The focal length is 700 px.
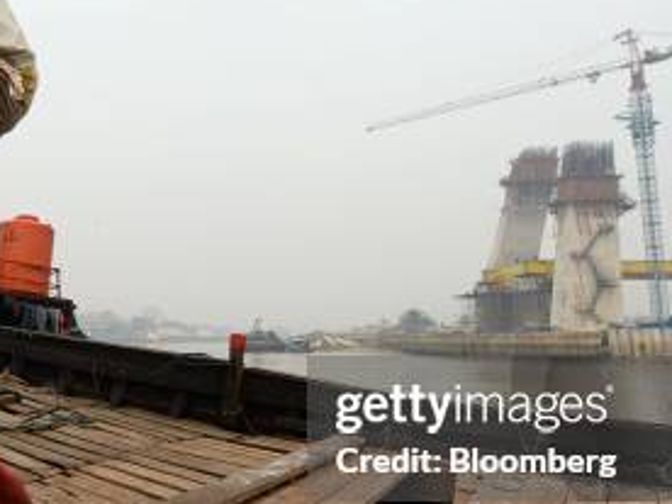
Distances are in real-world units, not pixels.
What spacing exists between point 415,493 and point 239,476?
1.14m

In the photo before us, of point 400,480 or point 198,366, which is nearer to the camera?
point 400,480

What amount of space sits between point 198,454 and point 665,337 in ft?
262

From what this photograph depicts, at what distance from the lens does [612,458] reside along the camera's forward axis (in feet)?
17.0

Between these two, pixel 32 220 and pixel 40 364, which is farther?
pixel 32 220

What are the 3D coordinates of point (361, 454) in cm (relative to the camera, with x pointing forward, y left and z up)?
(491, -13, -138)

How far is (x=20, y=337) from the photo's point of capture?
25.9 ft

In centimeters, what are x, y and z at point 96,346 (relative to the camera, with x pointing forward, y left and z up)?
(708, 255, -102)

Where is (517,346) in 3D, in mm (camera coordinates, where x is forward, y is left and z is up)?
(79010, -17775, -9987)

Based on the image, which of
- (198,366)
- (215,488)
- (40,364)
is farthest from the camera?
(40,364)

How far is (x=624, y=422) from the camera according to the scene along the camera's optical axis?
516 centimetres

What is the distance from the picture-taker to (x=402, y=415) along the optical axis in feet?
17.6

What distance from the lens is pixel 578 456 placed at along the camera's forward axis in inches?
202

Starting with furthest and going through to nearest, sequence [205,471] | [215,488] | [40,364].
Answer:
[40,364]
[205,471]
[215,488]

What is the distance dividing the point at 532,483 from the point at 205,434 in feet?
8.22

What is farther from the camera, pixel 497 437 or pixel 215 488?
pixel 497 437

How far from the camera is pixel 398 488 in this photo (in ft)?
14.6

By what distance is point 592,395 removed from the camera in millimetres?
5481

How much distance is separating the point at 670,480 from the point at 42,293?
9.29 metres

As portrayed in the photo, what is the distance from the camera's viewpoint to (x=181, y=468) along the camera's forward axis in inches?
183

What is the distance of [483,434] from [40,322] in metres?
7.84

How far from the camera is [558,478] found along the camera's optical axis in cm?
491

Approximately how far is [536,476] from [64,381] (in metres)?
4.94
